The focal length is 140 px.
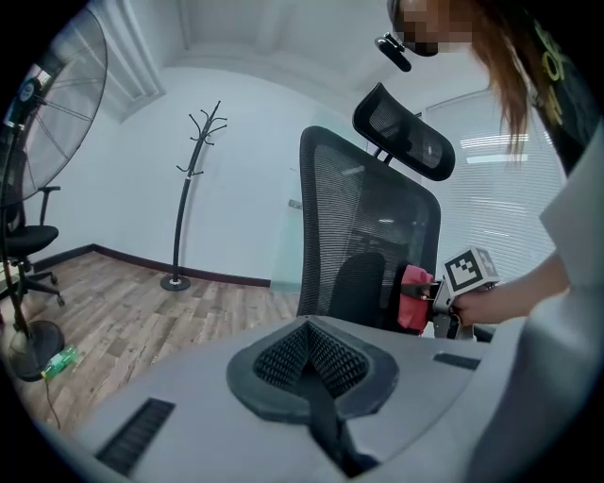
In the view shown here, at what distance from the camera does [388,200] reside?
341 millimetres

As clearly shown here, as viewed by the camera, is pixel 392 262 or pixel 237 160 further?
pixel 237 160

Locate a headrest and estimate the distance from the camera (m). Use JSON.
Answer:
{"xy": [406, 133], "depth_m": 0.287}

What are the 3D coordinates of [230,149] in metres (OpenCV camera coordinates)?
(-0.739, -0.956, 1.211)

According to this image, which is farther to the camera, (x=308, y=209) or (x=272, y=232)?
(x=272, y=232)

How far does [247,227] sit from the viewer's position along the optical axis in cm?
140.8

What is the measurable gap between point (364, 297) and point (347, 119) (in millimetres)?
2350

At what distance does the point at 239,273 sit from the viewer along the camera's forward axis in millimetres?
1449

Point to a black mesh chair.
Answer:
(368, 237)

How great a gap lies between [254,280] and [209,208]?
0.906 meters

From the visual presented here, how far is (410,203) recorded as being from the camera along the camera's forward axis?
0.366 meters

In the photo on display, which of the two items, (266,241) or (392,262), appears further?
(266,241)

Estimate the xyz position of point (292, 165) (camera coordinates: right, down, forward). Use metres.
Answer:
(-0.119, -0.852, 1.452)

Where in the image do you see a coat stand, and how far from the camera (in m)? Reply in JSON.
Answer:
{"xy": [182, 202], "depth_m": 1.009}

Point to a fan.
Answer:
(57,124)

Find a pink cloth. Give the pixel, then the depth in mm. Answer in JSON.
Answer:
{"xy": [414, 297], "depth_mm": 231}

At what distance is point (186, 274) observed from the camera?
4.107 feet

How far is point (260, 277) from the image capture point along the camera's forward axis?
152.7cm

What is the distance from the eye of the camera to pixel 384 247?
306 mm

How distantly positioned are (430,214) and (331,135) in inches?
16.12

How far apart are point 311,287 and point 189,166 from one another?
1.449 metres

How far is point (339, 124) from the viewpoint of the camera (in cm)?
155.9
